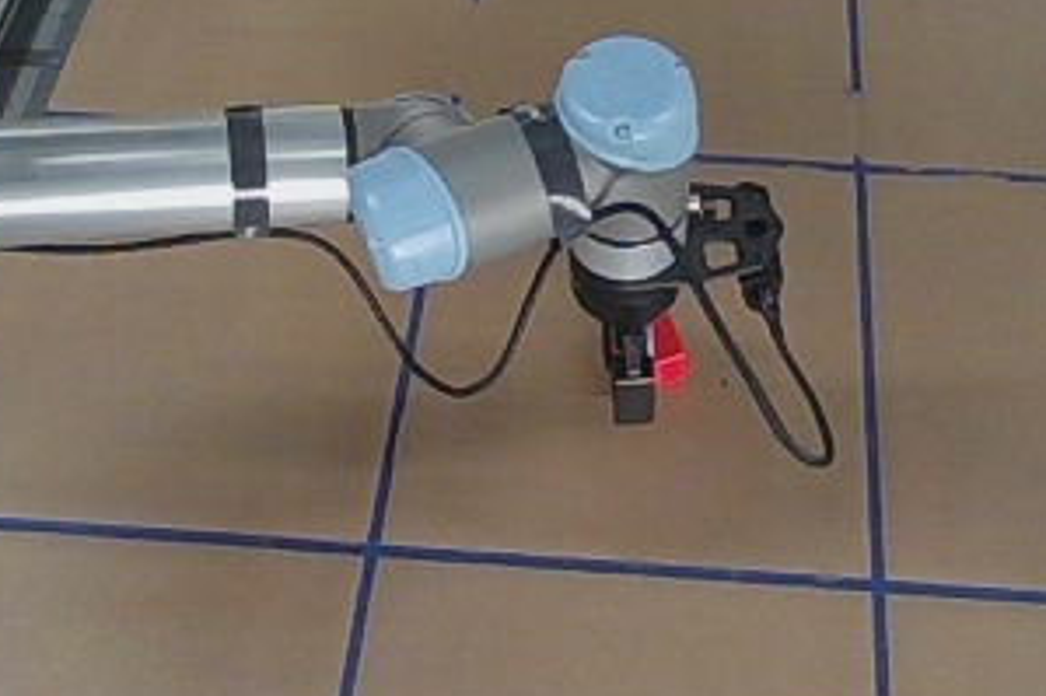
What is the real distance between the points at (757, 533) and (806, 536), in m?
0.039
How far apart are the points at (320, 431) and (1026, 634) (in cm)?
58.6
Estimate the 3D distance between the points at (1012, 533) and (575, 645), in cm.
35.8
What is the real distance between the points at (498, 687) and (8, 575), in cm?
39.7
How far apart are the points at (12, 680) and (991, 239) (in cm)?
89.0
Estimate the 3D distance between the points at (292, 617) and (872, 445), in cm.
48.4
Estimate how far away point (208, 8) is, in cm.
135.6
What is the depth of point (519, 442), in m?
1.077
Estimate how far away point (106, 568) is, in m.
1.017
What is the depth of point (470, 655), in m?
0.977
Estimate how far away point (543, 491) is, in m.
1.055
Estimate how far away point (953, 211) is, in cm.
121.6
